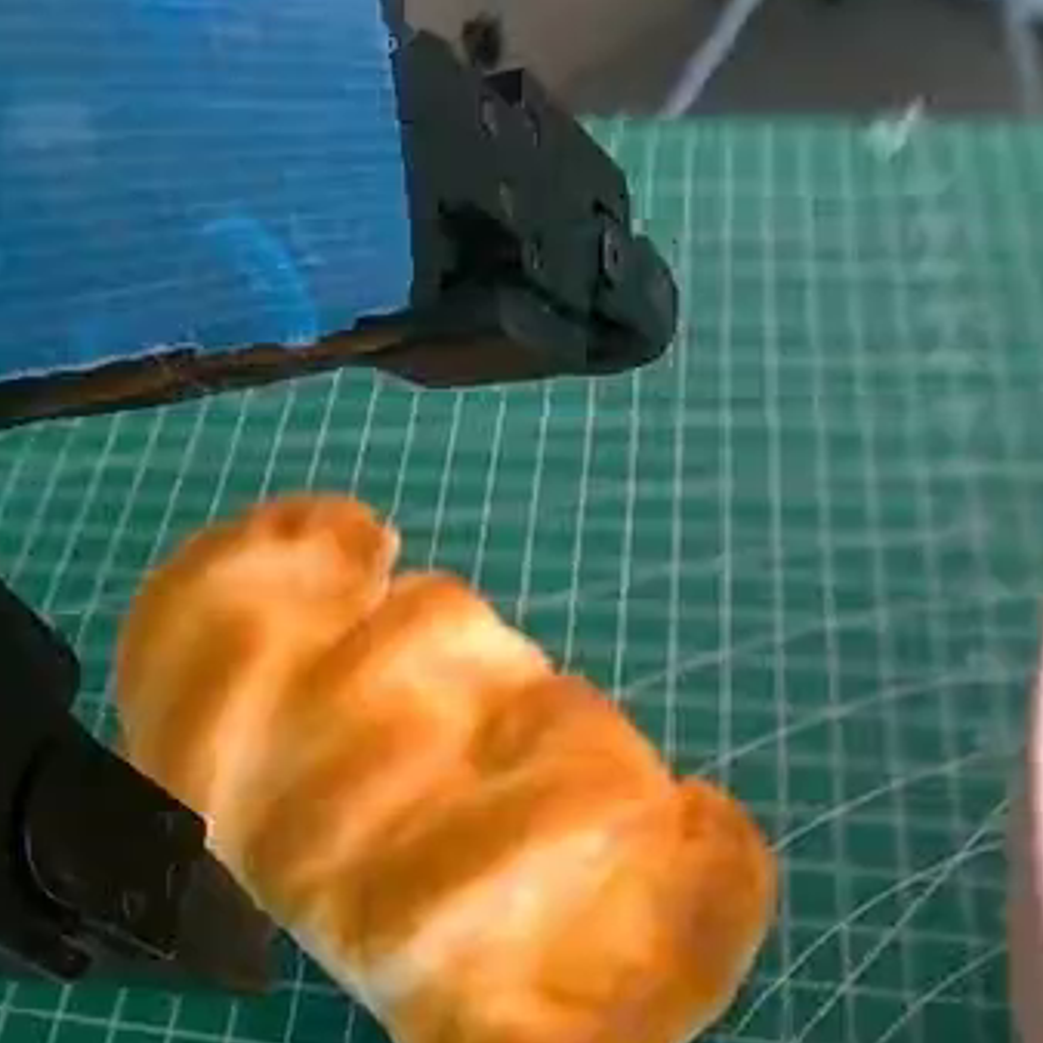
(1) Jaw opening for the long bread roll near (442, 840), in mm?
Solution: 57 millimeters
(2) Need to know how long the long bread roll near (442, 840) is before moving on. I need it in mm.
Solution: About 107 millimeters.
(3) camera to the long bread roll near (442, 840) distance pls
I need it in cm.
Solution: Approximately 16.6 centimeters.
